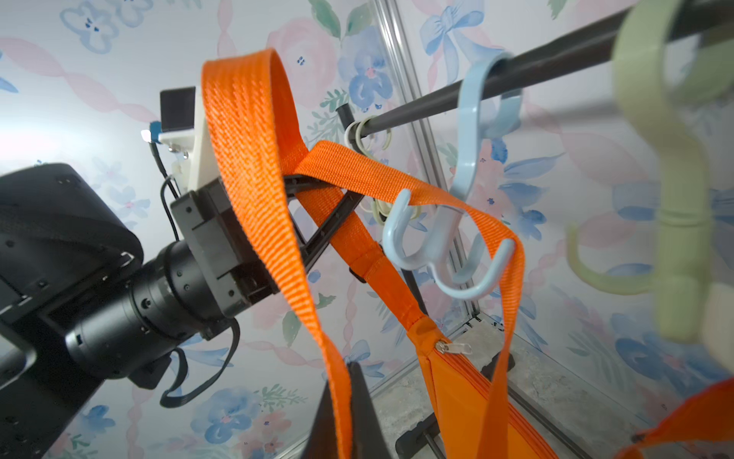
<question>I'm trying to figure out if the spot at pixel (104,369) or the spot at pixel (337,423) is closer to the camera. Which?</question>
<answer>the spot at pixel (337,423)</answer>
<question>Estimate the distance that separates the spot at pixel (559,410) and the spot at pixel (104,369).</question>
<answer>67.2 cm</answer>
<question>Say the depth of the spot at pixel (213,401).</question>
<answer>59.1 cm</answer>
<question>Less than 30 cm from the camera: is that where the spot at pixel (315,402) is?</question>
<answer>no</answer>
<question>Quick one: depth of the spot at pixel (114,173)?</question>
<answer>43.0 cm</answer>
<question>Are the camera and the spot at pixel (559,410) separated by more than 30 cm?</question>
<answer>yes</answer>
<question>I'm wondering how far the spot at pixel (213,401) is from the spot at pixel (315,402).</question>
<answer>24.7 cm</answer>
<question>How far off is the spot at pixel (638,241) from whoever took this picture?</question>
<answer>33.4 cm</answer>
